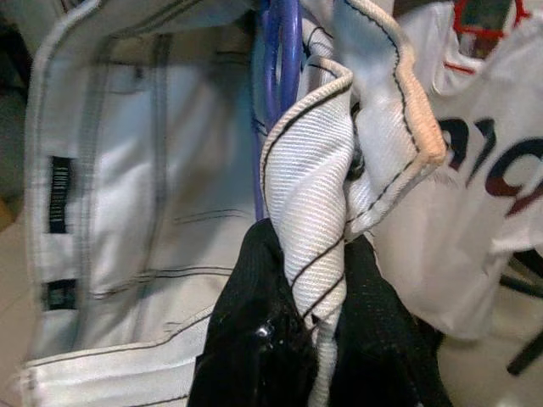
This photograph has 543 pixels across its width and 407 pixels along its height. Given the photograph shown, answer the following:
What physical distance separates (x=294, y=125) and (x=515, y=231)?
0.492 m

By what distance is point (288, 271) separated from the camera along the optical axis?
0.064 meters

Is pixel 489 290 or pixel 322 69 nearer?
pixel 322 69

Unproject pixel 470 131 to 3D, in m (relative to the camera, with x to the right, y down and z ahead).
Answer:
(0.274, -0.096, 0.468)

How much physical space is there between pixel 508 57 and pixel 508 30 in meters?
0.029

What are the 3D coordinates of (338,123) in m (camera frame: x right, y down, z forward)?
(0.013, -0.016, 0.069)

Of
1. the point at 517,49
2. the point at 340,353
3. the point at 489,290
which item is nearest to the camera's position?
the point at 340,353

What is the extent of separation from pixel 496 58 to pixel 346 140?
45.3 cm

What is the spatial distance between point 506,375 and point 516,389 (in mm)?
32

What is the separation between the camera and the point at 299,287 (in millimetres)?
61

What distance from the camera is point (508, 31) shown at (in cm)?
39.3

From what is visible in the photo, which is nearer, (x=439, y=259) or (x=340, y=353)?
(x=340, y=353)

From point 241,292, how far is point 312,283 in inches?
0.50

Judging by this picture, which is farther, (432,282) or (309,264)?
(432,282)

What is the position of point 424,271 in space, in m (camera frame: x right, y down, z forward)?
(0.273, 0.126, 0.607)

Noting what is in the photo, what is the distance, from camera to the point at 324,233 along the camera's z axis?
0.062 m

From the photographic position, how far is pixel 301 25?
7.9 cm

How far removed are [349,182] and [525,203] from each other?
1.530 feet

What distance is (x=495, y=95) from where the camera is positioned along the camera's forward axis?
0.423 metres

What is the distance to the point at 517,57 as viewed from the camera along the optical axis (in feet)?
1.274

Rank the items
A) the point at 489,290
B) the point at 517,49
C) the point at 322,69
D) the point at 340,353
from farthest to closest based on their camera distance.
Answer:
the point at 489,290 > the point at 517,49 > the point at 322,69 > the point at 340,353

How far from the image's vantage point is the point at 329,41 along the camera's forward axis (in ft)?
0.277

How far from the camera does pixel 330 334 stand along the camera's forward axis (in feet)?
0.189
